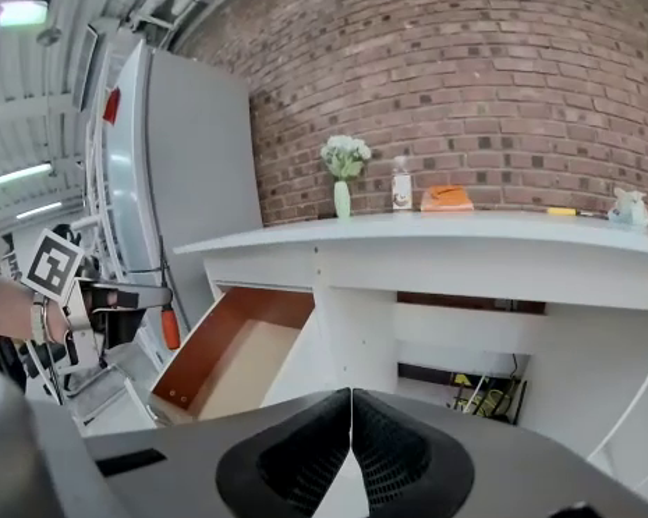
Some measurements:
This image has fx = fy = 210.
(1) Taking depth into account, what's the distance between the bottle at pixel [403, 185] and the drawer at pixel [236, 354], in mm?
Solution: About 670 mm, straight-line.
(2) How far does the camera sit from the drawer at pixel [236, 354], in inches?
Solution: It's 17.8 in away.
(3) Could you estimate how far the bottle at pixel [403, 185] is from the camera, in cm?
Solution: Around 63.7 cm.
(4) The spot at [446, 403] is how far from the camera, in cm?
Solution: I'd estimate 63.2 cm.
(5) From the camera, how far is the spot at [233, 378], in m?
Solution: About 0.399 m from the camera.
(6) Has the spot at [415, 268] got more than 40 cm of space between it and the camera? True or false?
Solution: false
